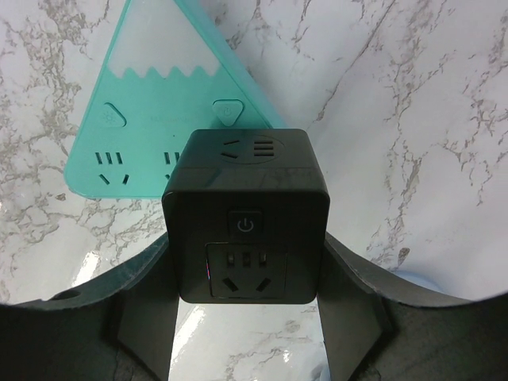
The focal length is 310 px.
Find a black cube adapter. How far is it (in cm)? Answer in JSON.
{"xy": [246, 200], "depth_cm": 10.4}
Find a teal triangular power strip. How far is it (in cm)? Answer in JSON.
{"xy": [171, 81], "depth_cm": 14.8}
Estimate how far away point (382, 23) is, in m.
0.181
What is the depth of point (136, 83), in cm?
14.9
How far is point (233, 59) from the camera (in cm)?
15.4
